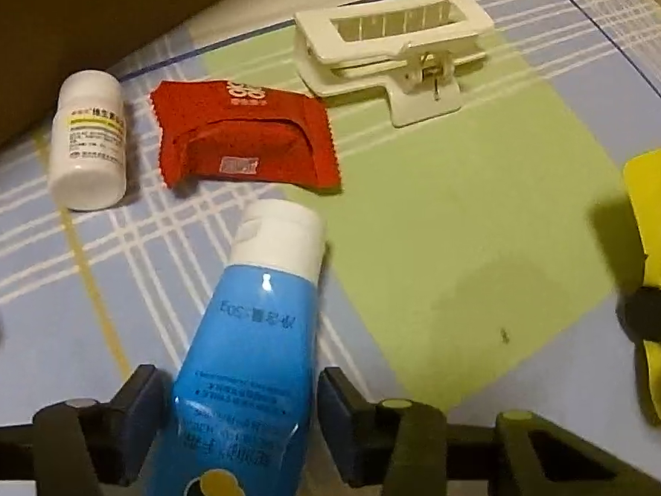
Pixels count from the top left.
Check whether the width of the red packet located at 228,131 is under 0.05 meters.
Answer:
Yes
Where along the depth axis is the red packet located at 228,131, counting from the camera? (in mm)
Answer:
177
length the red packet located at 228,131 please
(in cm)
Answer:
5.8
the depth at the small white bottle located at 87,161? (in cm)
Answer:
16.9
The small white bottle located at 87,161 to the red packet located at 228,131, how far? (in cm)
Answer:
4.6
